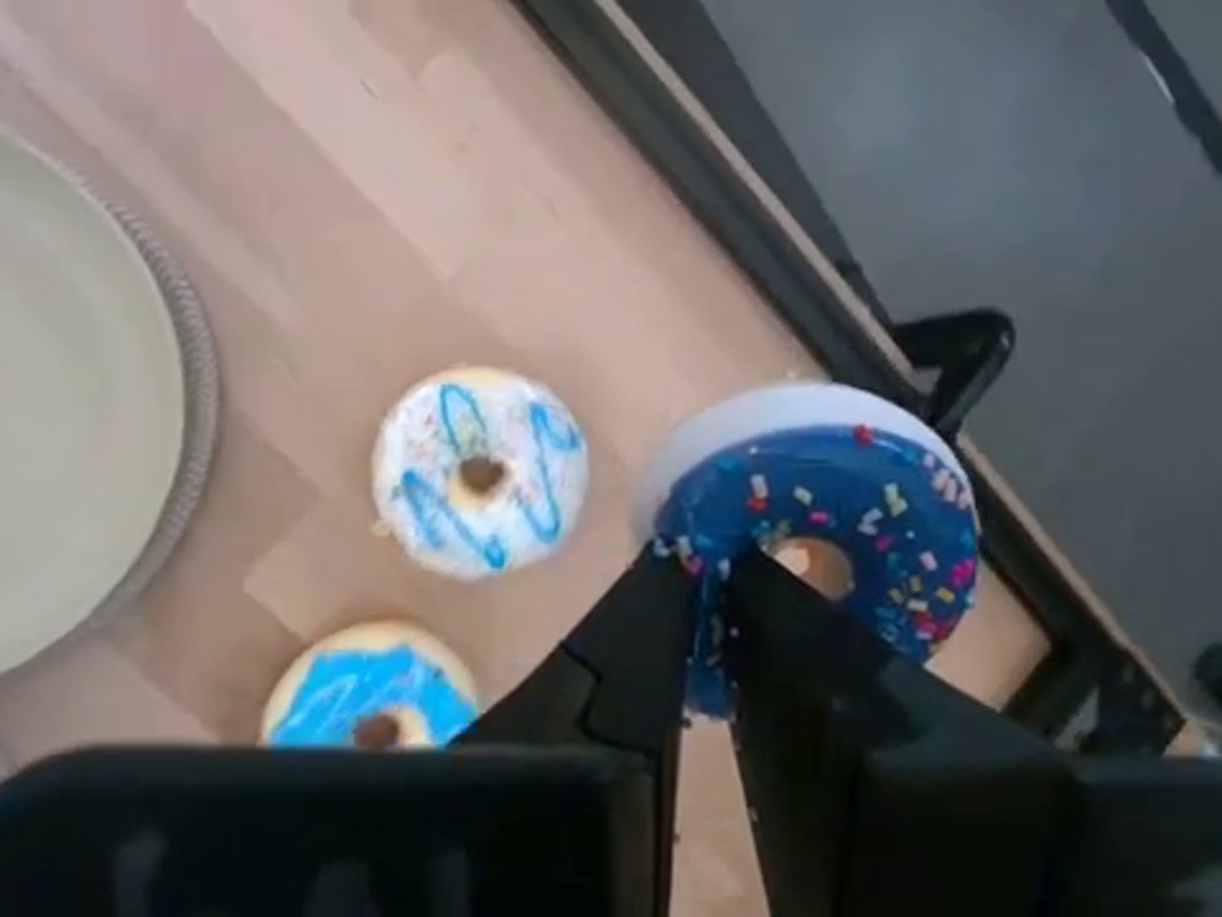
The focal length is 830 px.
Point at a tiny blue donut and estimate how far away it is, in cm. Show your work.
Pixel: (808, 462)
Endpoints: (653, 463), (976, 548)
Apparent size = sqrt((976 - 653)^2 + (548 - 463)^2) = 334 px
Actual size: about 4.6 cm
Distance = focal length * actual size / apparent size = 830 * 4.6 / 334 = 11.4 cm
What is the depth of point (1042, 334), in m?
1.186
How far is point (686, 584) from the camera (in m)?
0.094
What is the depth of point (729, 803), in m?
0.382
